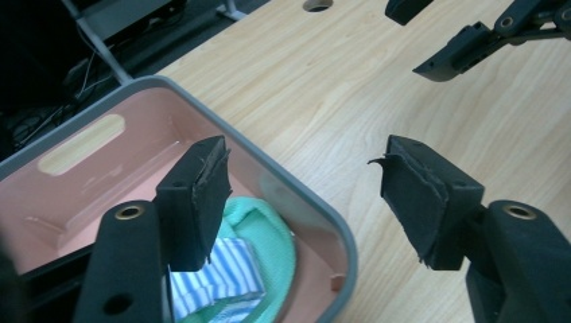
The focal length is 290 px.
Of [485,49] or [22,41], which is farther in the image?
[22,41]

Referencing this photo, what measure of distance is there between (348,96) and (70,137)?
28.5 cm

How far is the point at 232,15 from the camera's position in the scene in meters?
1.841

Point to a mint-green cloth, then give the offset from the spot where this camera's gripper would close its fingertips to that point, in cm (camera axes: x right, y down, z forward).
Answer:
(270, 236), offset (-2.3, 6.2, 13.8)

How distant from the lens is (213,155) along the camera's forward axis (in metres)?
0.095

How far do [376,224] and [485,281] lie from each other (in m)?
0.187

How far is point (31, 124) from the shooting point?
5.069ft

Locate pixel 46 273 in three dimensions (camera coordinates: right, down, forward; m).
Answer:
(-0.051, 0.024, 0.061)

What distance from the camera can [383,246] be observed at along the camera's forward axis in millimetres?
237

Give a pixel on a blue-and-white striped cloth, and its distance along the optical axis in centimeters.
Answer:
(220, 268), 22.3 centimeters

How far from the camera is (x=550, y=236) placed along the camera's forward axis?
0.061 m

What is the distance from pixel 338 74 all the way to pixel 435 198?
0.315 m

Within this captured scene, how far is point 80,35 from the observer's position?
5.153ft

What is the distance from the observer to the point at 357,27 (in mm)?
418

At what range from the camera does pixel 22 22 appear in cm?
127.8

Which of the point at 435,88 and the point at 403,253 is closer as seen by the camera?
the point at 403,253

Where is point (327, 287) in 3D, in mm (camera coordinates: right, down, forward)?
(33, 97, 225)

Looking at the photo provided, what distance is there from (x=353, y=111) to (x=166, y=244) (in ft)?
0.929
